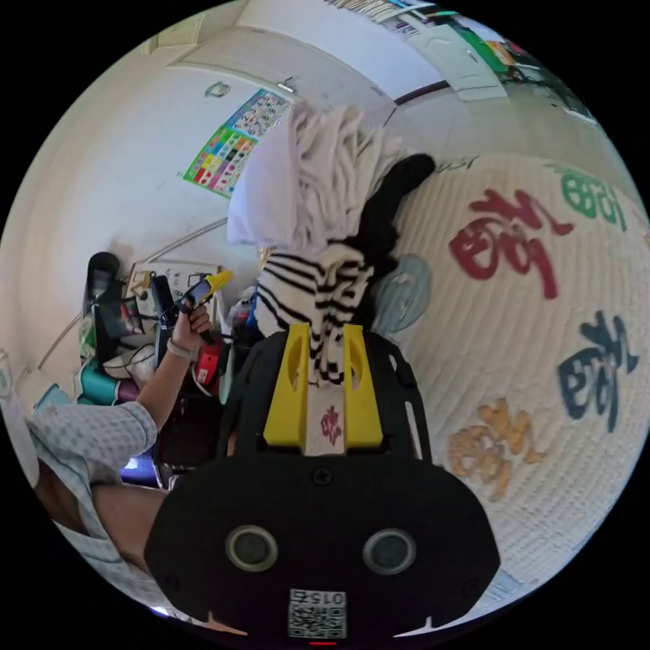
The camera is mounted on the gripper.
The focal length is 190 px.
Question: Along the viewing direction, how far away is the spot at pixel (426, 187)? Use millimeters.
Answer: ~96 millimeters

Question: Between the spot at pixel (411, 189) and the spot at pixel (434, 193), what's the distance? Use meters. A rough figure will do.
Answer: ~0.02 meters

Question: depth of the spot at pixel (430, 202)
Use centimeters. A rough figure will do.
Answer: ~9 centimeters

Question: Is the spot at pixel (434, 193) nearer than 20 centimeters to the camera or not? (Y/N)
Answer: Y

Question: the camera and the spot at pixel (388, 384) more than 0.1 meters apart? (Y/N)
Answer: N

